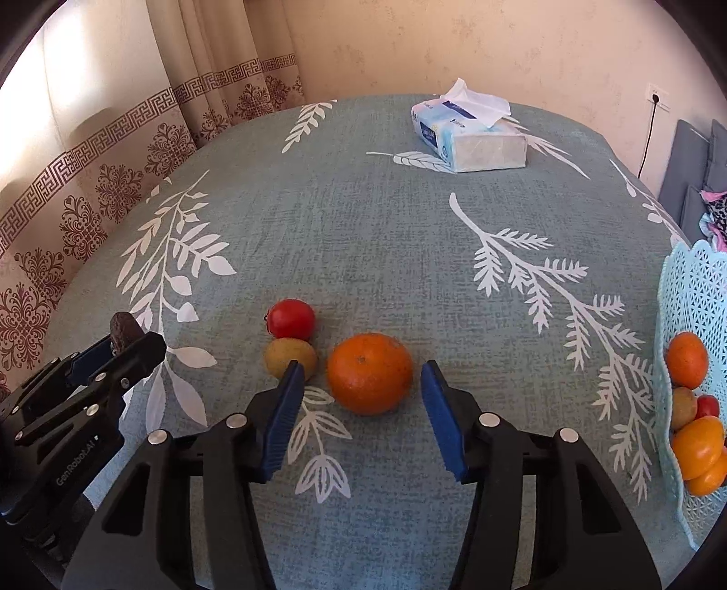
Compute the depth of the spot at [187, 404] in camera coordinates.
~14.3 centimetres.
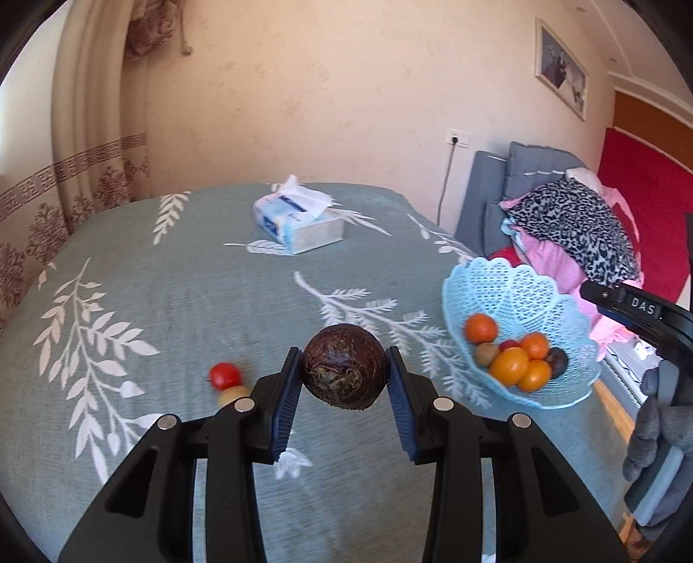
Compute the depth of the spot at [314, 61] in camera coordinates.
~80.7 centimetres.
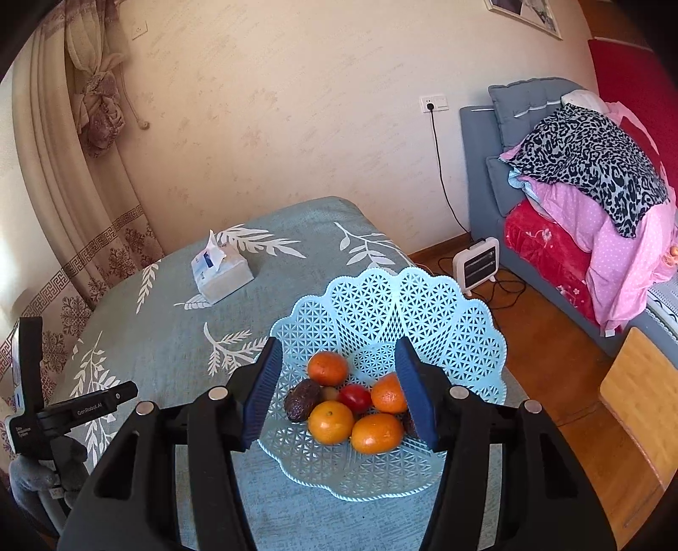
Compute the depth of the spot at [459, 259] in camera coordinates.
~113.3 centimetres.
